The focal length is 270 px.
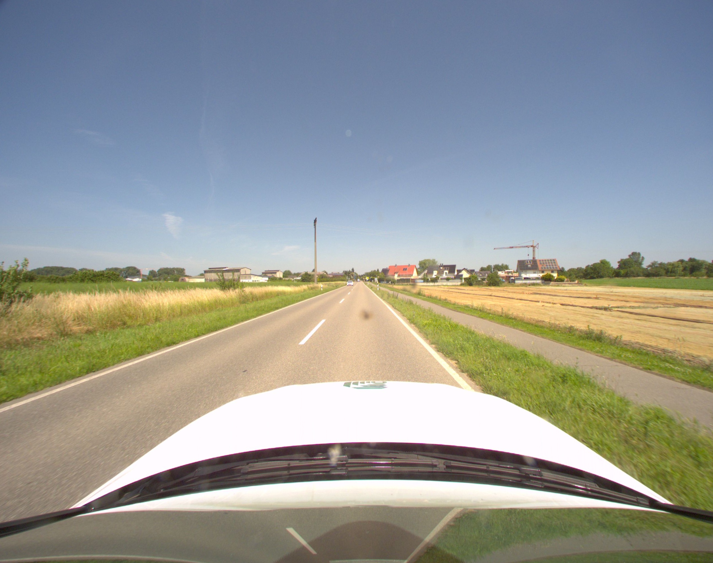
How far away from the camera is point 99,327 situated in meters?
8.54

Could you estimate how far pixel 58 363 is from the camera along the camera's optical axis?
4921 mm

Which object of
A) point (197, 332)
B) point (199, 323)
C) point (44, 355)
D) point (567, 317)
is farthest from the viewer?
point (567, 317)

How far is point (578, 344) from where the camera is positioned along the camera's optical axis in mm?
8227

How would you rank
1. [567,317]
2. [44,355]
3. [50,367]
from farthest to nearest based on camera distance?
[567,317] > [44,355] > [50,367]

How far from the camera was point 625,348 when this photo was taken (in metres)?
7.70

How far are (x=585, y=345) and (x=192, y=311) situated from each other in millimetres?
15808

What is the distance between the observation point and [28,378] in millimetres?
4149

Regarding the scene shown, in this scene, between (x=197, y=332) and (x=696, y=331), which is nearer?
(x=197, y=332)

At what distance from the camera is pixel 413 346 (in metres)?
6.20

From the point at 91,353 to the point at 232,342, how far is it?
2.59 metres

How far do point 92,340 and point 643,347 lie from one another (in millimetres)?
16490

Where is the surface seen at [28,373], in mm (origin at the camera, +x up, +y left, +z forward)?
(-1536, 5535, 4430)

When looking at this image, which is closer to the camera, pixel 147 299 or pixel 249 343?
pixel 249 343

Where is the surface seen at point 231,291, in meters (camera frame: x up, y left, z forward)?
(-0.76, 8.70, 17.82)

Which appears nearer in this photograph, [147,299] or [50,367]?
[50,367]

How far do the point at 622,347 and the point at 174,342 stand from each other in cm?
1248

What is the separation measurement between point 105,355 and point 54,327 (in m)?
4.63

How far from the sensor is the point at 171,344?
6.77 m

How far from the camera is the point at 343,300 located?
20692 mm

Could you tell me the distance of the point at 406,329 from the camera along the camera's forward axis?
8424 mm

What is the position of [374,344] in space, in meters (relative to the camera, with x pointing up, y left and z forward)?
(-1.53, -0.32, 6.42)

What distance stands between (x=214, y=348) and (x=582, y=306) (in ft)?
85.8
